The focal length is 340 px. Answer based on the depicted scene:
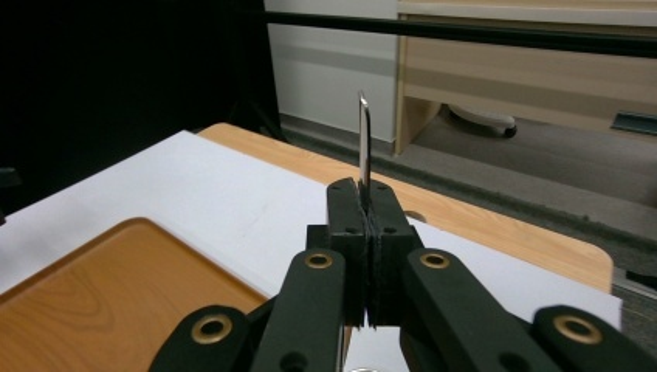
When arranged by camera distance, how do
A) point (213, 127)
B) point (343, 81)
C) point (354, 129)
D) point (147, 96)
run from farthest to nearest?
point (354, 129), point (343, 81), point (147, 96), point (213, 127)

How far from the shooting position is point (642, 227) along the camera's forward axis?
47.87 inches

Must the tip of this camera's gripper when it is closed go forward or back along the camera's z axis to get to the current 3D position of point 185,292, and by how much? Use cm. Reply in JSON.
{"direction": "forward", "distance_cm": 29.2}

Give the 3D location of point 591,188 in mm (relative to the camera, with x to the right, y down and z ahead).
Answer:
(1105, 11, 1399)

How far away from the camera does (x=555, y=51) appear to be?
1.09 metres

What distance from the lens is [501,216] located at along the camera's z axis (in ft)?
1.63

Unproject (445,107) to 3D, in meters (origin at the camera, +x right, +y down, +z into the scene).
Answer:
(0.716, -0.474, 2.041)

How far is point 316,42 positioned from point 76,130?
3.428 feet

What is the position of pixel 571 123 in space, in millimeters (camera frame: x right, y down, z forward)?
(865, -222, 1186)

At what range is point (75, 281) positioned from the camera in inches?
16.92

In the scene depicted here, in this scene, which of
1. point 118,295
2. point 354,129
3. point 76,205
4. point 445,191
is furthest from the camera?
point 354,129

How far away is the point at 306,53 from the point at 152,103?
0.76 meters

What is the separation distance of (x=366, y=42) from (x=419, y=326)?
152.7cm

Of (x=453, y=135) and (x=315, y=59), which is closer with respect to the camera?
(x=315, y=59)

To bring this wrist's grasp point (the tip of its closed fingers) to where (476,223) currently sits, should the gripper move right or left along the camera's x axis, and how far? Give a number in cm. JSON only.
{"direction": "right", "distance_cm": 20.7}

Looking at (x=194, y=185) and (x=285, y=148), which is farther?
(x=285, y=148)

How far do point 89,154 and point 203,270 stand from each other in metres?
0.97

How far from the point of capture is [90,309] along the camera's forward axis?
395 mm

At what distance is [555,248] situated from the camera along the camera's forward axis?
441 mm

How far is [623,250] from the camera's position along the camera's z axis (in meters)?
1.14

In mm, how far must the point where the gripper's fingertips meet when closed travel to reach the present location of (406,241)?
35

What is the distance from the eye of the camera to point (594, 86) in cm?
107.9

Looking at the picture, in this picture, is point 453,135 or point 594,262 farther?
point 453,135

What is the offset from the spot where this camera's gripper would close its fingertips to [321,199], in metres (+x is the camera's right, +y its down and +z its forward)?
(-0.019, 0.015, 0.419)

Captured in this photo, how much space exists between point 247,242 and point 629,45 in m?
0.95

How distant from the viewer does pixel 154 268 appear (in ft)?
1.43

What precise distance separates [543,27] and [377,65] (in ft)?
2.07
